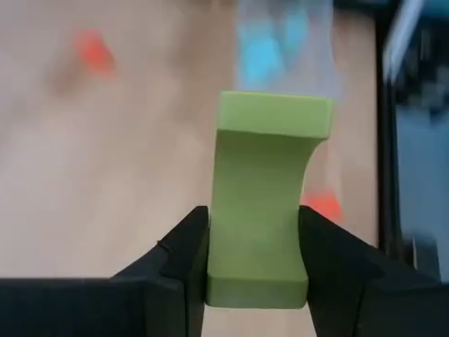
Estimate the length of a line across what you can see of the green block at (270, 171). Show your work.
True span ≈ 6.9 cm
Opposite edges: (260, 307), (276, 95)
Span in pixels = sqrt((276 - 260)^2 + (307 - 95)^2) = 213 px
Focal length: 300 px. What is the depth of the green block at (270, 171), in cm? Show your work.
Depth = focal length * true span / span in pixels = 300 * 6.9 / 213 = 9.7 cm
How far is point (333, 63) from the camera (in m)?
0.472
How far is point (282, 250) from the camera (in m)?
0.101
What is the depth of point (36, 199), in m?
0.340
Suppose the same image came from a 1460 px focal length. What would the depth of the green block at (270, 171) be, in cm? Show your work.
Depth = focal length * true span / span in pixels = 1460 * 6.9 / 213 = 47.3 cm
